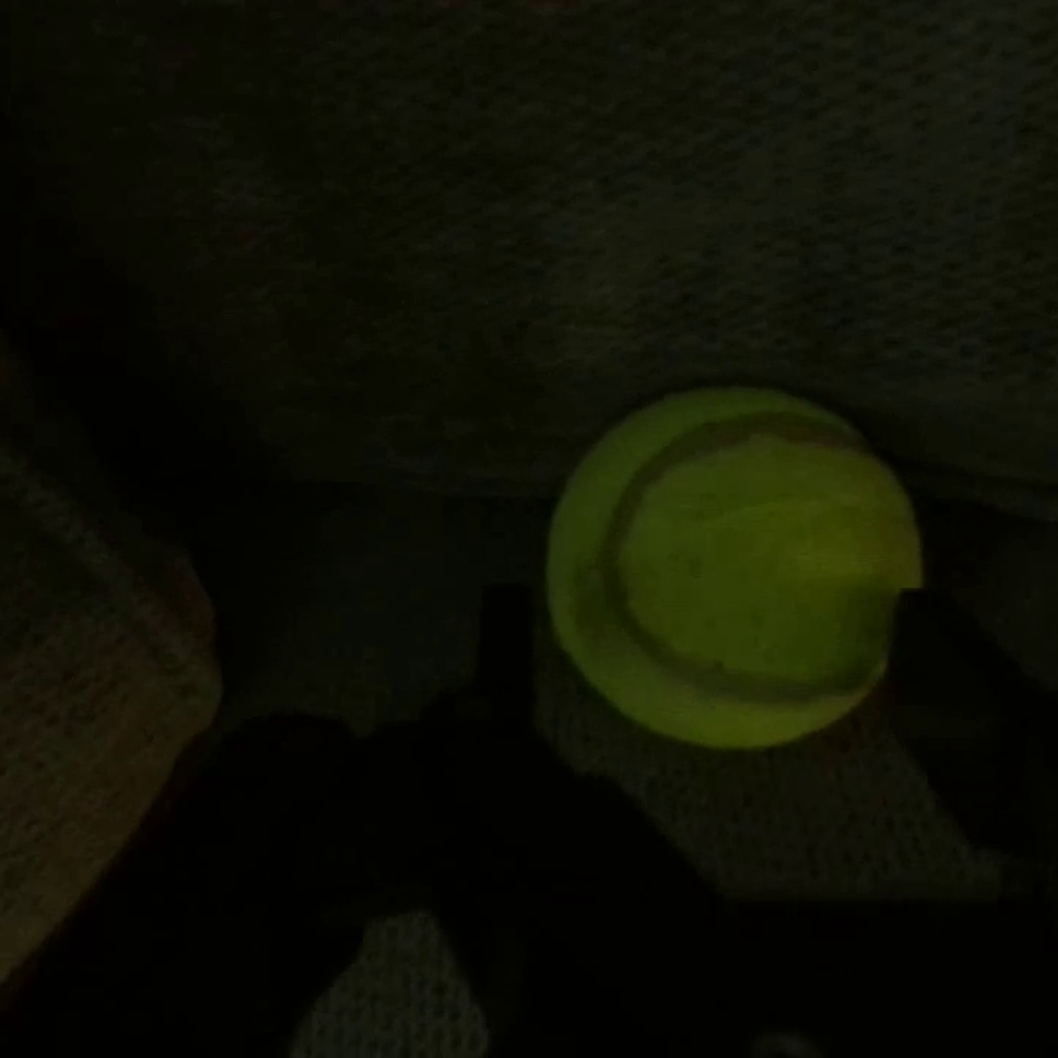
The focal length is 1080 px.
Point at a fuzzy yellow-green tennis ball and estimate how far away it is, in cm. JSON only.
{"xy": [735, 548], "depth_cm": 16.9}
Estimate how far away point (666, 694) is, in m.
0.18
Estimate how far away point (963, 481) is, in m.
0.19
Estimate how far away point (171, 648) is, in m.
0.20
